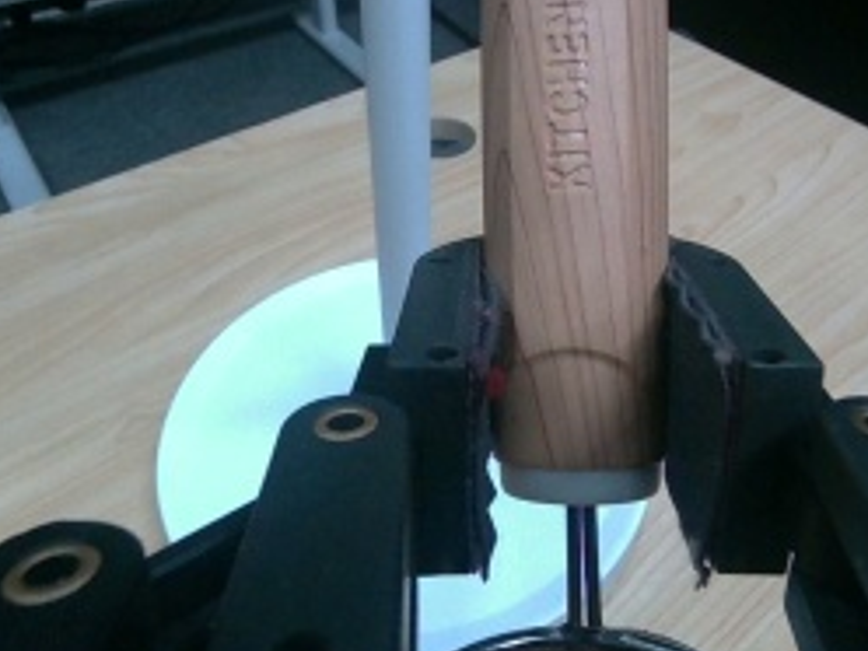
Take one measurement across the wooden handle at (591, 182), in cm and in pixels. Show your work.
Actual size ≈ 2.3 cm
Edges: (484, 182), (663, 182)
Apparent size = 663 - 484 = 179 px
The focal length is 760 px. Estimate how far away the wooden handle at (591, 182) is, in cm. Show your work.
Depth = focal length × actual size / apparent size = 760 × 2.3 / 179 = 9.8 cm
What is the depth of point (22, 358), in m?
0.359
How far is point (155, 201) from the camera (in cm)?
44.5
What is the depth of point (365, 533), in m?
0.058
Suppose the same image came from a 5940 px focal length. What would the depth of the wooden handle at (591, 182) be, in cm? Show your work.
Depth = focal length × actual size / apparent size = 5940 × 2.3 / 179 = 76.3 cm
